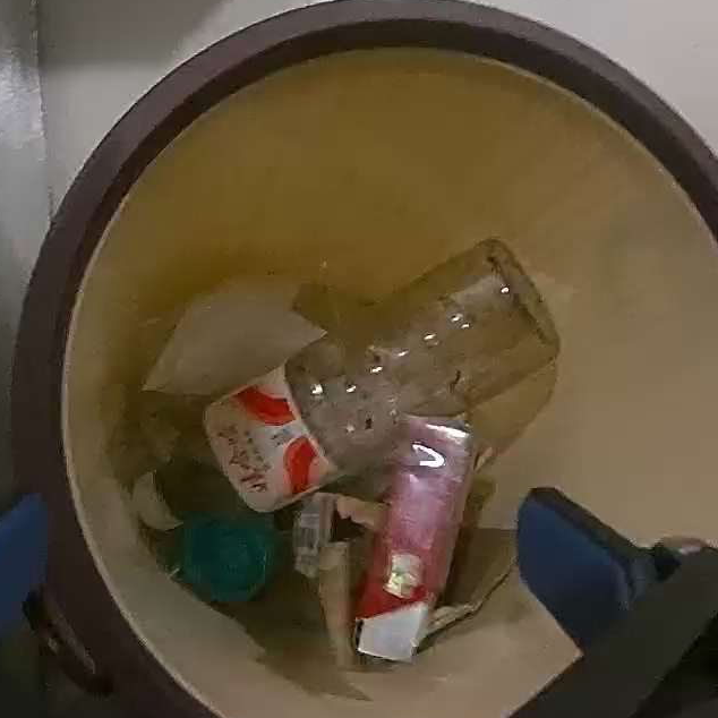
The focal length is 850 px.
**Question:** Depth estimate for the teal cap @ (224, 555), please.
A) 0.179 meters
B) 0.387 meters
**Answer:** B

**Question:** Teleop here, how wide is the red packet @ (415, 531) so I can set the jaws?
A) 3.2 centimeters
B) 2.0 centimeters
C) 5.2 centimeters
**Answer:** A

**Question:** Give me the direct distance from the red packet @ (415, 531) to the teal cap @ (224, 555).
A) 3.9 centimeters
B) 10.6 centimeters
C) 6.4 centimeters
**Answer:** B

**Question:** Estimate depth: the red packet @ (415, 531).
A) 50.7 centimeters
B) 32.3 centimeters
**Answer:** B

